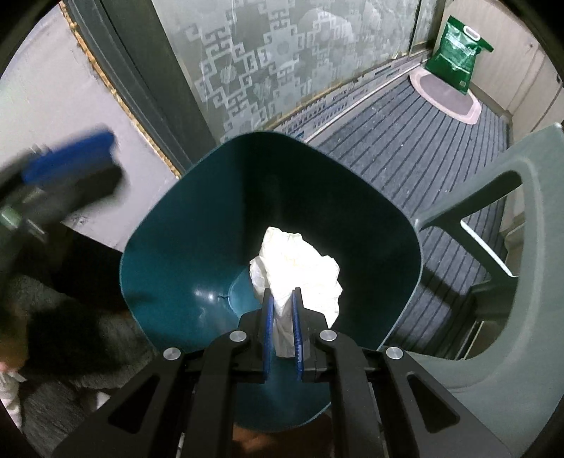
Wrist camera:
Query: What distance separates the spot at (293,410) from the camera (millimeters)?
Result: It's roughly 135 millimeters from the lens.
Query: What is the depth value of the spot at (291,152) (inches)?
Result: Roughly 8.1 inches from the viewpoint.
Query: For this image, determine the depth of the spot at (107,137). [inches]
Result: Somewhere near 3.0 inches.
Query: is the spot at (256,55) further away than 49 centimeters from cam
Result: no
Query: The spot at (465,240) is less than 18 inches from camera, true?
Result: yes
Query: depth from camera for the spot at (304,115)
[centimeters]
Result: Depth: 42.3 centimeters.
